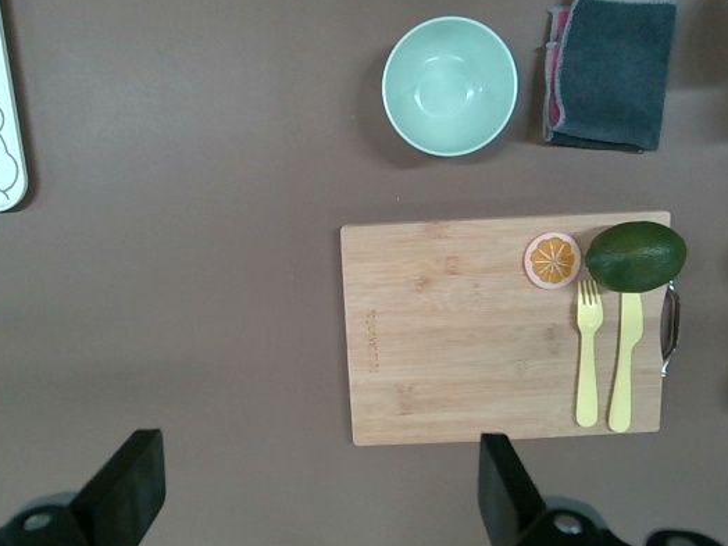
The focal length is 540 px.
distance from camera to the surface at (382, 431)?
A. 6.1 inches B. 22.9 inches C. 11.8 inches
B
distance from camera to the surface at (24, 56)?
A. 13.3 inches B. 20.4 inches
B
distance from camera to the surface at (232, 9)?
A. 19.9 inches B. 13.1 inches
A
distance from camera to the surface at (21, 125)?
A. 20.9 inches B. 38.5 inches
A
distance from camera to the surface at (620, 382)?
A. 31.5 inches B. 22.1 inches
B
distance from camera to the surface at (429, 325)?
A. 13.3 inches B. 21.8 inches
B
